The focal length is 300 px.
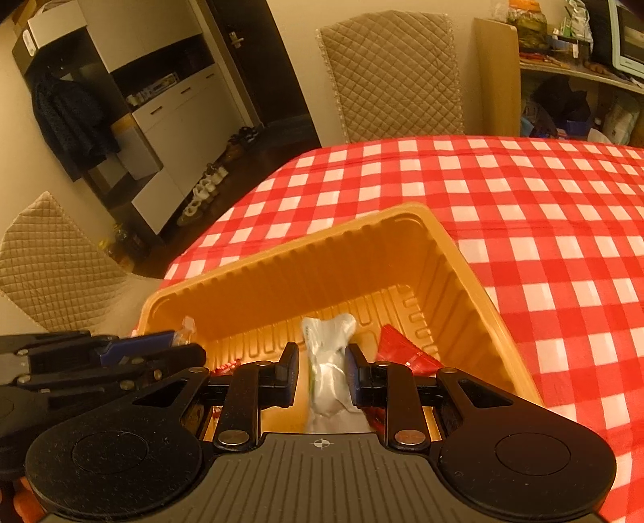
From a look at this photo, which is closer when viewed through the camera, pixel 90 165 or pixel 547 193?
pixel 547 193

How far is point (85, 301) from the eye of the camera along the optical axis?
0.914 metres

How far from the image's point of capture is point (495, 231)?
270mm

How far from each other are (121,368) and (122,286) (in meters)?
1.165

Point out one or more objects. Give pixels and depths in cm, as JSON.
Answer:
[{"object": "silver packet", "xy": [327, 358], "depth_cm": 21.3}, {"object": "red packet", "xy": [403, 349], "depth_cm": 18.6}, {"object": "yellow plastic tray", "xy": [283, 250], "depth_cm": 24.6}]

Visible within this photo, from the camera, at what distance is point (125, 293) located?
39.37 inches

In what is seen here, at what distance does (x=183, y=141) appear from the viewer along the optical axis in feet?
6.592

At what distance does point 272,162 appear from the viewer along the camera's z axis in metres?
2.231

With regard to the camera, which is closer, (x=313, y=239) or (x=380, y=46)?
(x=313, y=239)

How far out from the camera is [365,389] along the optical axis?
0.095 m

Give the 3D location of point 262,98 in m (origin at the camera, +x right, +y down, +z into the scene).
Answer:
(-0.590, -1.828, 2.636)

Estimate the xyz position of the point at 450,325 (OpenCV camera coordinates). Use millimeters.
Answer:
(90, 32, 196)

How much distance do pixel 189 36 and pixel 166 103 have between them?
840mm

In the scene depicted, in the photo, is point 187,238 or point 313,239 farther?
point 187,238

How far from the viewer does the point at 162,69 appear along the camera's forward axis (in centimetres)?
182.1

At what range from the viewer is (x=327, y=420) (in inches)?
7.37

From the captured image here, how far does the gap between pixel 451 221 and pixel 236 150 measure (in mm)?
2570

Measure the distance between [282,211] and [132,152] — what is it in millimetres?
2040
